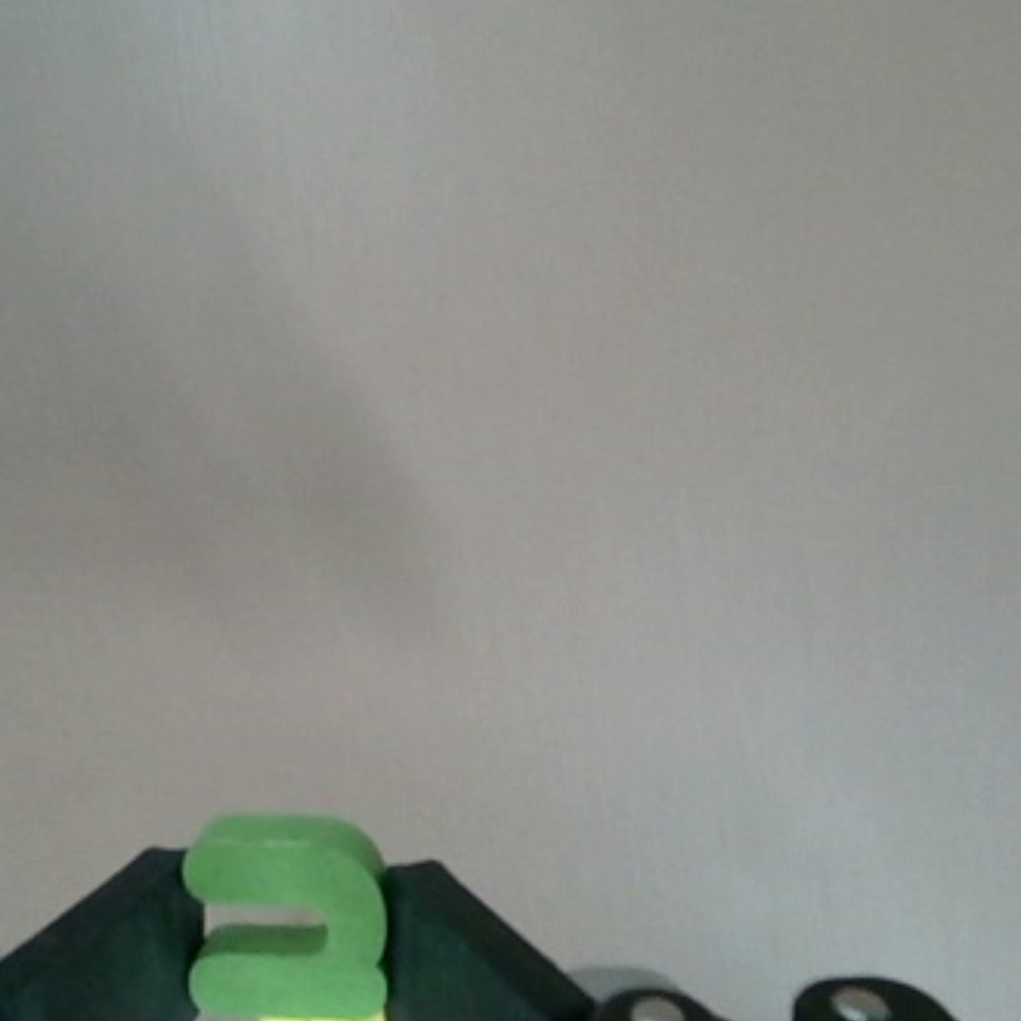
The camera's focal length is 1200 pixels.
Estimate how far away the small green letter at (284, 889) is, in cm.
14.5
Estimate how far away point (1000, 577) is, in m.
0.241
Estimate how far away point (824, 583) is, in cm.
24.1
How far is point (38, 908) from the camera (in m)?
0.246
